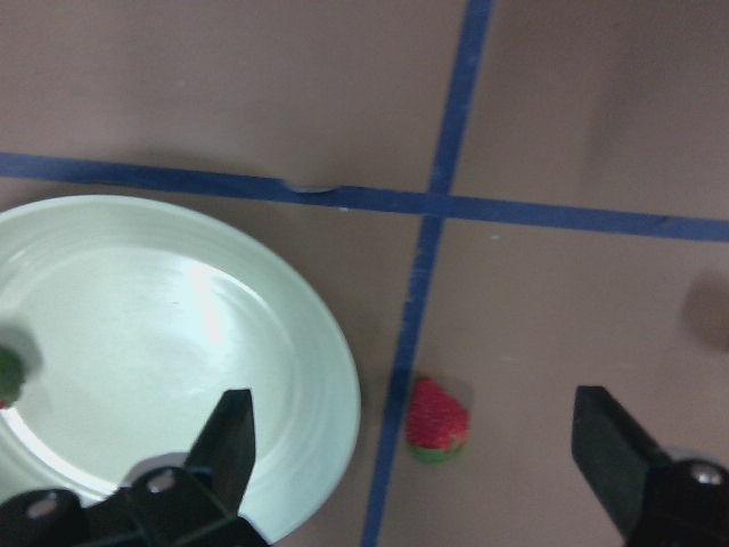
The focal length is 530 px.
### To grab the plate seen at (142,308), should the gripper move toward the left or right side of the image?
Left

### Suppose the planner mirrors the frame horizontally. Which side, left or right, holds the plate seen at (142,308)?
Right

